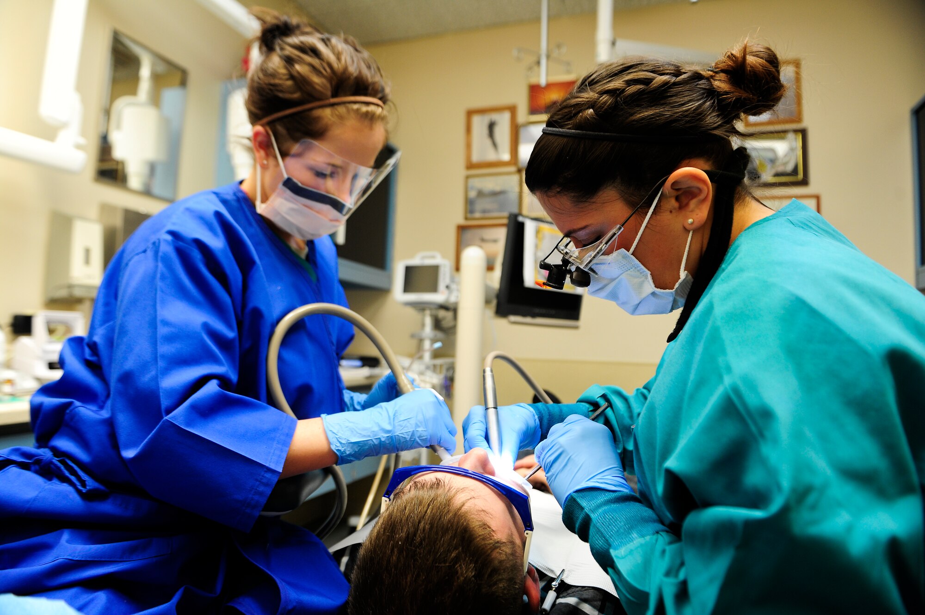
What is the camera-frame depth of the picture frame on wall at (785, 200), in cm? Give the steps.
Edge pixels: (760, 200), (820, 200)
Physical size across the view ≈ 31.0 cm
Apparent size = 820 - 760 = 60 px
Focal length ≈ 550 px
Distance = focal length · physical size / apparent size = 550 · 31.0 / 60 = 284.2 cm
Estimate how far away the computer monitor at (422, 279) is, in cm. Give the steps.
Edge pixels: (395, 279), (452, 279)
Physical size across the view ≈ 28.8 cm
Apparent size = 452 - 395 = 57 px
Distance = focal length · physical size / apparent size = 550 · 28.8 / 57 = 277.9 cm
